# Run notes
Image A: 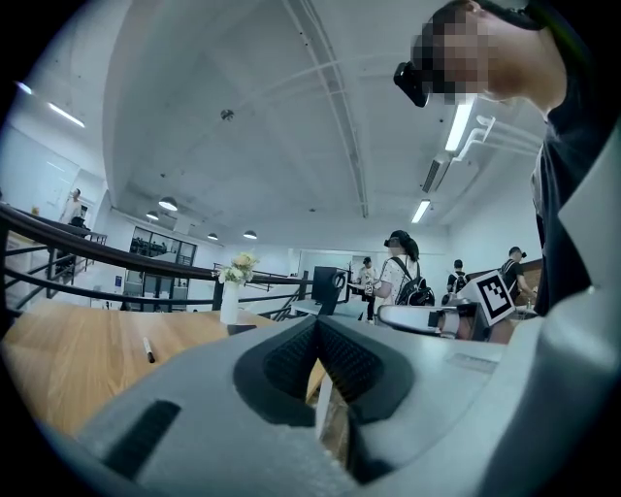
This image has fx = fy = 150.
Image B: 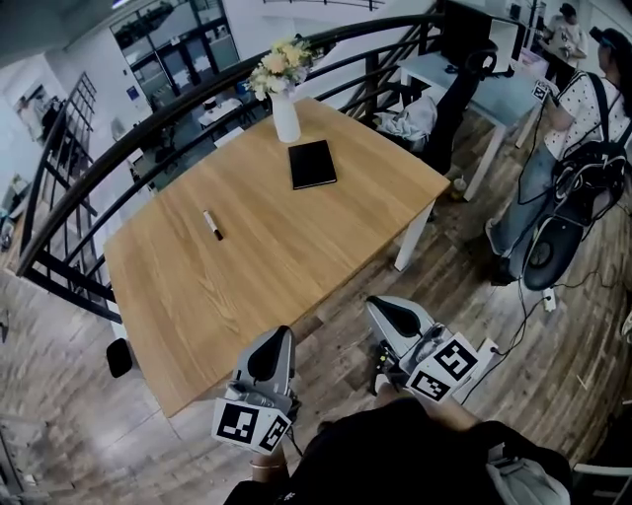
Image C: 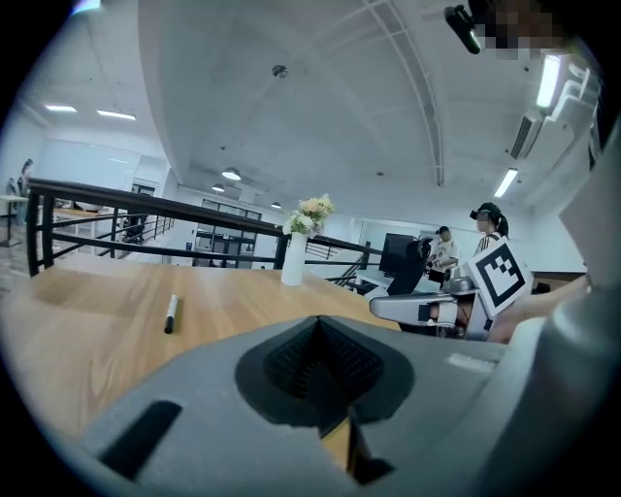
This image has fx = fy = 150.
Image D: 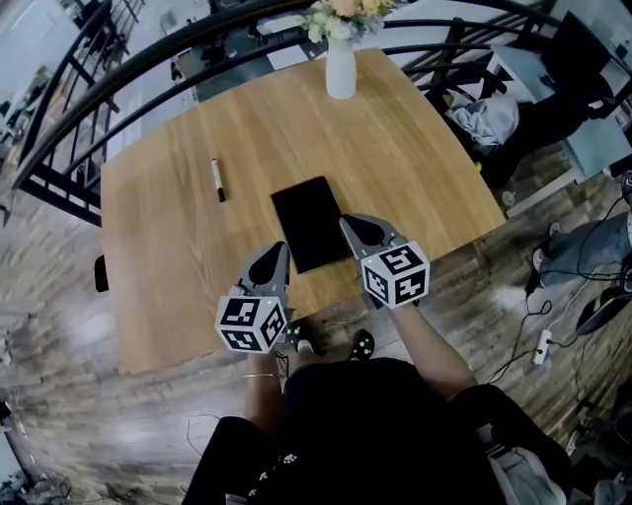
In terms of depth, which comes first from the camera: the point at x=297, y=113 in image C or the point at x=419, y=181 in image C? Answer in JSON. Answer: {"value": "point at x=297, y=113 in image C"}
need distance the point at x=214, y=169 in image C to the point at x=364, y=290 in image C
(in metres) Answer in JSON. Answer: {"value_m": 6.09}
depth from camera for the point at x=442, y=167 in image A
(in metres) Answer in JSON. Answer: {"value_m": 1.68}
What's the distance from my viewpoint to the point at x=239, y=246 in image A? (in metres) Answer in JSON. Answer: {"value_m": 6.19}
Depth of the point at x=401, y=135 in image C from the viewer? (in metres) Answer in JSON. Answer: {"value_m": 2.44}
